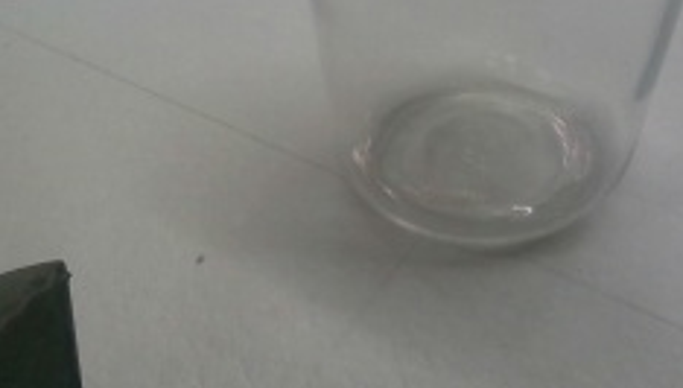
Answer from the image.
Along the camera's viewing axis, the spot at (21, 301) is 7.4 cm out.
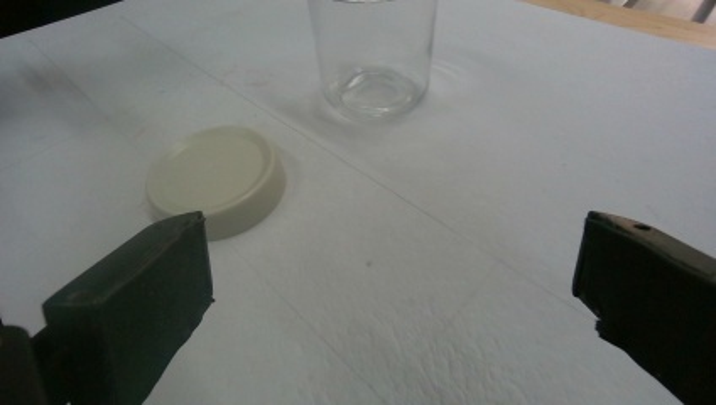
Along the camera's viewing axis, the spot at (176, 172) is 22.7 cm out.
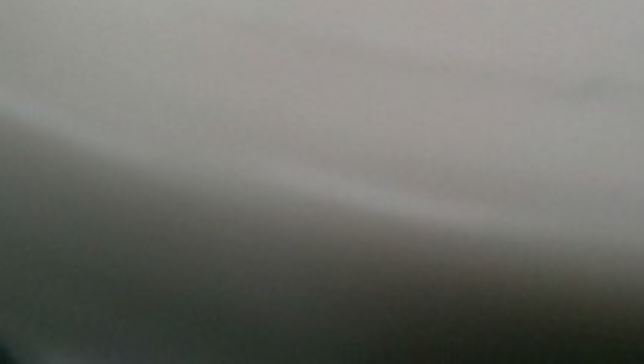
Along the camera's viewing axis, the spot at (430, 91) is 21.4 cm out.
